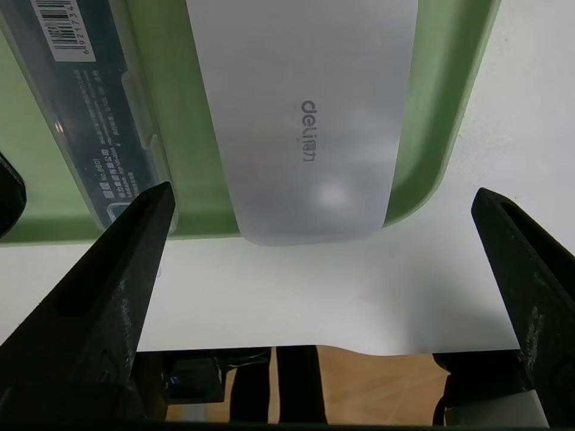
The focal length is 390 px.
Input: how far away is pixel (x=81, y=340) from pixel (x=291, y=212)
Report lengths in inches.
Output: roughly 3.8 in
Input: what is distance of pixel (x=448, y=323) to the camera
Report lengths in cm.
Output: roughly 27.9 cm
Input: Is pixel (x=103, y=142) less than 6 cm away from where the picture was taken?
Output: no
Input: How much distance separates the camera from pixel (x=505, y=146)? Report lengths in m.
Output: roughly 0.177 m
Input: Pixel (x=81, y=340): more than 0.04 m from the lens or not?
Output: yes
